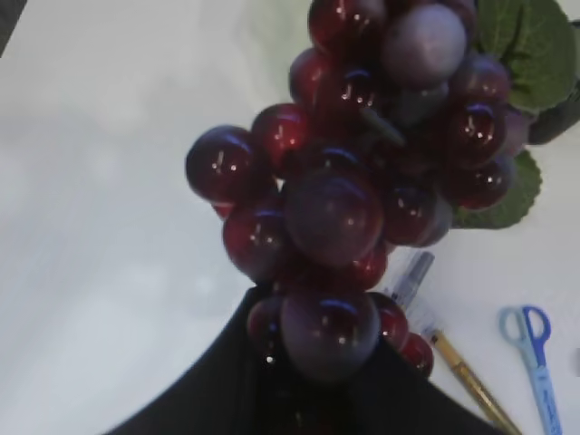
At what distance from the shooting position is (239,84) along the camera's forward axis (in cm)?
47.8

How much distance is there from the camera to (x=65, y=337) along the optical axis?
37.1cm

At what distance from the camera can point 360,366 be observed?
0.081 m

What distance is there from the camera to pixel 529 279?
0.451 meters

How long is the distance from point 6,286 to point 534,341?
0.475 meters

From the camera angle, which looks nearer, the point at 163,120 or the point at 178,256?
the point at 178,256

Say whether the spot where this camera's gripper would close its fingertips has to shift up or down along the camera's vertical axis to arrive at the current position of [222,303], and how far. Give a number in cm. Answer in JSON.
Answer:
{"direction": "down", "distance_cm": 5.8}

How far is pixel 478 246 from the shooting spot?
455mm

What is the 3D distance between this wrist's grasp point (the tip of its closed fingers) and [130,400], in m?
0.304

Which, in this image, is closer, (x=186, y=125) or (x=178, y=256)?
(x=178, y=256)

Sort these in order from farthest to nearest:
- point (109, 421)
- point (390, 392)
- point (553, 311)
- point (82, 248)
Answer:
point (553, 311)
point (82, 248)
point (109, 421)
point (390, 392)

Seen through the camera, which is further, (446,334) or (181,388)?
(446,334)

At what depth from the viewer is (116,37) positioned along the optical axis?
47.5 centimetres

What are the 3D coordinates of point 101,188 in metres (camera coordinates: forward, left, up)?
(0.418, 0.176, 0.014)

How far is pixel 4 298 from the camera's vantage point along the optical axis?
1.230ft

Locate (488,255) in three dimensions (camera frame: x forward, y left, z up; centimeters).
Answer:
(45.4, -20.1, -5.3)

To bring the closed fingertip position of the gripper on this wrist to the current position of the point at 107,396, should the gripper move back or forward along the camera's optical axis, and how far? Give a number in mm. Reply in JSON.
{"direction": "forward", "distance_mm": 241}

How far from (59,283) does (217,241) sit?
0.137m

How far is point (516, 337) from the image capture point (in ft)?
1.404

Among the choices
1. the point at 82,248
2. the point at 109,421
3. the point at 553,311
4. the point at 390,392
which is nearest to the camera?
the point at 390,392

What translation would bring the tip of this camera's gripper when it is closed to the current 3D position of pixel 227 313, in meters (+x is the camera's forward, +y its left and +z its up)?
(0.276, 0.059, -0.066)

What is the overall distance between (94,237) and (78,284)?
1.65 inches

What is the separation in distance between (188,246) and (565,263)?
1.252ft

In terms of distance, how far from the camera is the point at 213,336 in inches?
15.28

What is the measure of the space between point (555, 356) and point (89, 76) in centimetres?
53.2

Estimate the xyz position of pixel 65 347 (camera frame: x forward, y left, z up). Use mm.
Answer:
(369, 184, -119)

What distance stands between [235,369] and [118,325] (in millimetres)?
338
